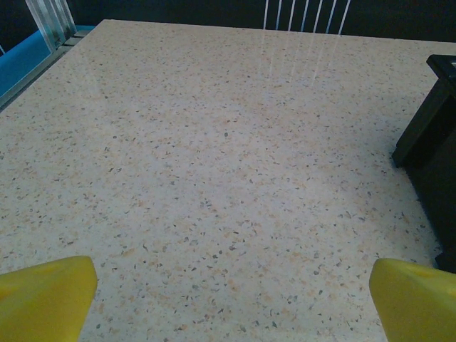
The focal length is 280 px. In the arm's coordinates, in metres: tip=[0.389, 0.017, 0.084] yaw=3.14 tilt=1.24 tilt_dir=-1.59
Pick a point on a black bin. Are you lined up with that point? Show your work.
Black bin: at (434, 142)
Going straight down, the gripper lands at: (226, 331)
Error right in the image: about 0.142 m
Error up in the image: about 0.106 m
Image right, in the arm's axes = (cos(yaw), sin(yaw)) = (cos(3.14), sin(3.14)) = (-1.000, 0.002)
Image up, in the arm's axes = (-sin(yaw), cos(yaw)) = (-0.002, -1.000)
Move = error right * image right + error up * image up = 0.142 * (-1.000, 0.002) + 0.106 * (-0.002, -1.000) = (-0.142, -0.106) m
New position = tip + move = (0.389, 0.017) + (-0.142, -0.106) = (0.247, -0.089) m
Length of the move = sqrt((-0.142)^2 + (-0.106)^2) = 0.177 m
Lined up (within 0.02 m)? 0.177 >= 0.02, so no
